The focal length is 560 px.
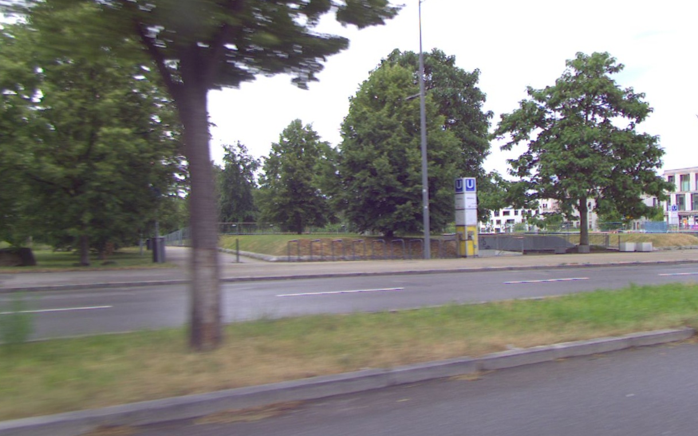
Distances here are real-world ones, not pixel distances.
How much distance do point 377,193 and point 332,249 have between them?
3.27m

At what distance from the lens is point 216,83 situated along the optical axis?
20.0ft

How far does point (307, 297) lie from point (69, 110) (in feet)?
30.2

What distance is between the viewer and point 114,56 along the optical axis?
5484 millimetres

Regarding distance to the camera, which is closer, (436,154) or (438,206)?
(436,154)

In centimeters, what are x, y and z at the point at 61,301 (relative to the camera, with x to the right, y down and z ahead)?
(-502, 140, 987)

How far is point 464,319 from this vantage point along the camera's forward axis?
7.34 m

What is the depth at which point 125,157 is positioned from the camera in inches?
666

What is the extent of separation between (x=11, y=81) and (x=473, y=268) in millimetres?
14177

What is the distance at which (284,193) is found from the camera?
135ft

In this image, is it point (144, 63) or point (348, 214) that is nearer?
point (144, 63)

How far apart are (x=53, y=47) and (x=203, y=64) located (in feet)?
4.37

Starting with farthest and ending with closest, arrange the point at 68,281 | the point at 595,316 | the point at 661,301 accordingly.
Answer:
the point at 68,281
the point at 661,301
the point at 595,316

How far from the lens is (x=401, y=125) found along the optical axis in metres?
28.2

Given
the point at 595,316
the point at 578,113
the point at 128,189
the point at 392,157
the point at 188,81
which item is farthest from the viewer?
the point at 578,113

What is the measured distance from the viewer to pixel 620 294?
9.64 meters

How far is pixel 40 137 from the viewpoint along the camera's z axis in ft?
56.1

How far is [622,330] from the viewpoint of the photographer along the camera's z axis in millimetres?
6832

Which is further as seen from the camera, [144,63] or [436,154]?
[436,154]

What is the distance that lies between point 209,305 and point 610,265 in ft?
54.6

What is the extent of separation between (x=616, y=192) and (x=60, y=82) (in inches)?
1071

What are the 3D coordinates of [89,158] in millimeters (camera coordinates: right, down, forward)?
(-8233, -1830, 17960)

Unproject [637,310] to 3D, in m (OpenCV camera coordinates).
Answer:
(4.07, 1.26, 7.92)
